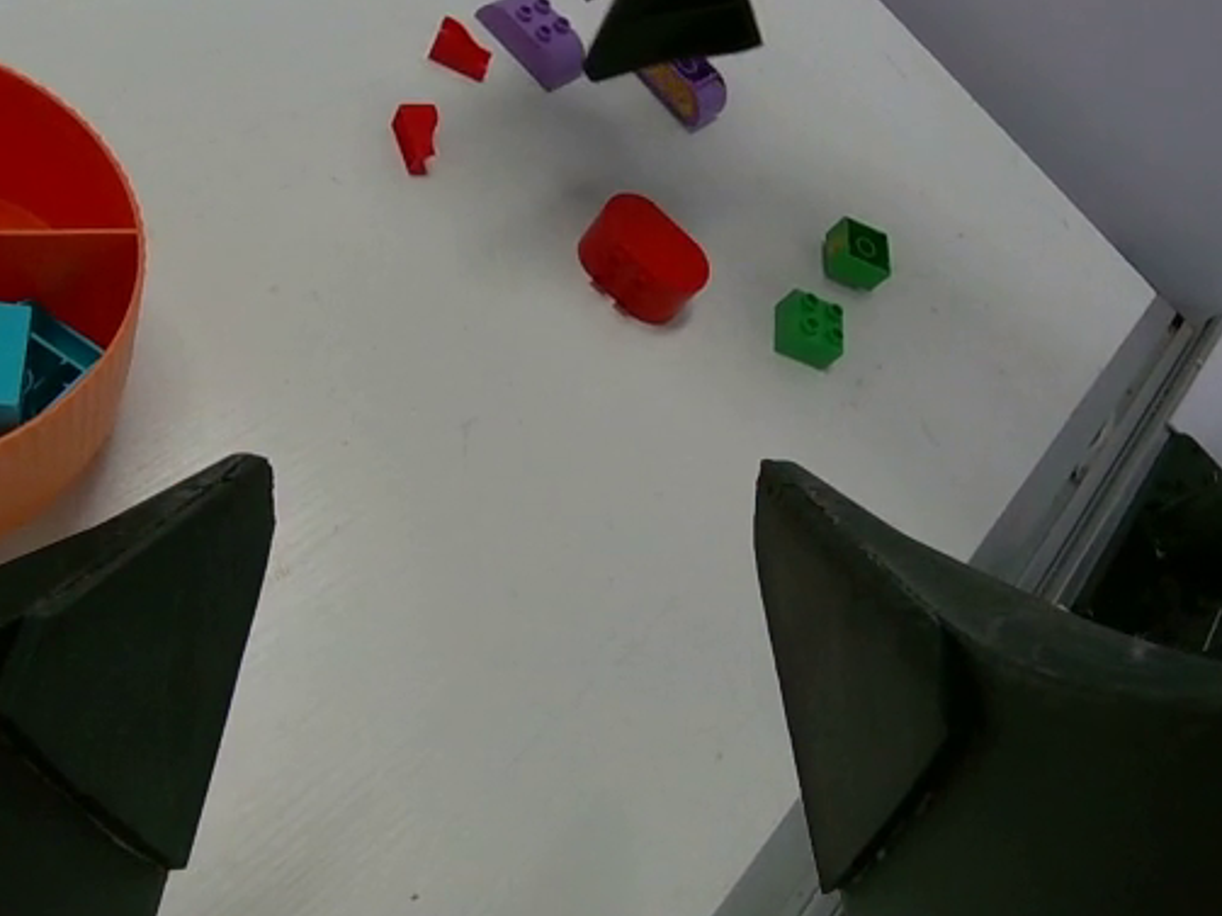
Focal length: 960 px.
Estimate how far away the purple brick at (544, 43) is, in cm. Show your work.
Physical size ≈ 5.8 cm
Opposite edges: (503, 1), (576, 75)
Size in the image = √((576 - 503)² + (75 - 1)²) = 104 px
Distance from the camera = focal length · physical size / size in the image = 960 · 5.8 / 104 = 53.5 cm
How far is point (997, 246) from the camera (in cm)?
65.4
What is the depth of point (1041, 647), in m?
0.07
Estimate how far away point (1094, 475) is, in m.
0.58
